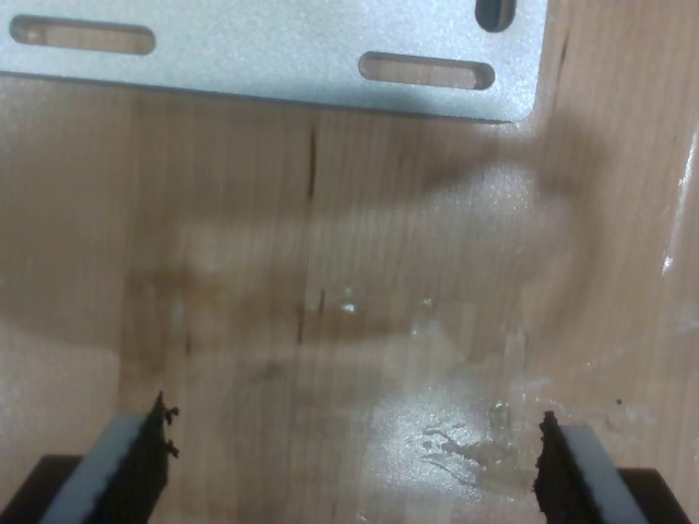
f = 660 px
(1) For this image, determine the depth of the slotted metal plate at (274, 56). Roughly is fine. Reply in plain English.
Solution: Approximately 15 cm.
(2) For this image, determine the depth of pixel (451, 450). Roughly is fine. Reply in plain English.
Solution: Approximately 18 cm.
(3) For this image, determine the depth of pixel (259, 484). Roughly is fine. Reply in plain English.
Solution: Approximately 17 cm.
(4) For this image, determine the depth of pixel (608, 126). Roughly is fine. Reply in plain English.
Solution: Approximately 16 cm.
